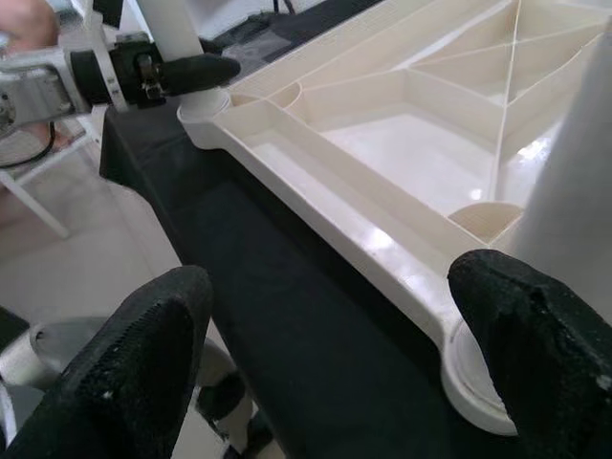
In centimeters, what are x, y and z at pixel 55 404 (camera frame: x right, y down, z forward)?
(-3.8, 2.7, 5.9)

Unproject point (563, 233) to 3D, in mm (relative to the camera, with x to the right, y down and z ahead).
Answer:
(64, 2, 96)

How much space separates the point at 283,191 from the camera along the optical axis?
269 millimetres

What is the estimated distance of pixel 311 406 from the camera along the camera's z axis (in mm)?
191

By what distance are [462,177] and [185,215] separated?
0.21m

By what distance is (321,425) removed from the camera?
0.606 feet

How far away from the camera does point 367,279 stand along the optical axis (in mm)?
223

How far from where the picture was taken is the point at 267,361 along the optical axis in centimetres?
21.3

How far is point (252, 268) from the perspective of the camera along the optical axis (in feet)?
0.83

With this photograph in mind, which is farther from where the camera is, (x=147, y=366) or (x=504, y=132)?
(x=504, y=132)

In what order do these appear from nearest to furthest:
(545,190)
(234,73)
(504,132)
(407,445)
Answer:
(545,190), (407,445), (504,132), (234,73)

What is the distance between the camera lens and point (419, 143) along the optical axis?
0.28 metres

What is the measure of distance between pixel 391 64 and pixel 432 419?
0.31 meters

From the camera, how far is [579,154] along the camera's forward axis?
8.4cm

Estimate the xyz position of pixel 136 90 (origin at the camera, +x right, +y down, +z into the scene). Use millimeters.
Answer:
(-147, -116, 333)

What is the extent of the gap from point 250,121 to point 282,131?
37mm

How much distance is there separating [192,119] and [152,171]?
63 mm

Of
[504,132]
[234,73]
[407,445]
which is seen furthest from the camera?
[234,73]

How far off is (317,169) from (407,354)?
14.7cm

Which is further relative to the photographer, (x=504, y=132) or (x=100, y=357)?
(x=504, y=132)

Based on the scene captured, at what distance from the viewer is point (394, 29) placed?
0.38 meters

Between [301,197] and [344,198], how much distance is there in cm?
3.0

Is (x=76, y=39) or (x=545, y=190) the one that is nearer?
(x=545, y=190)
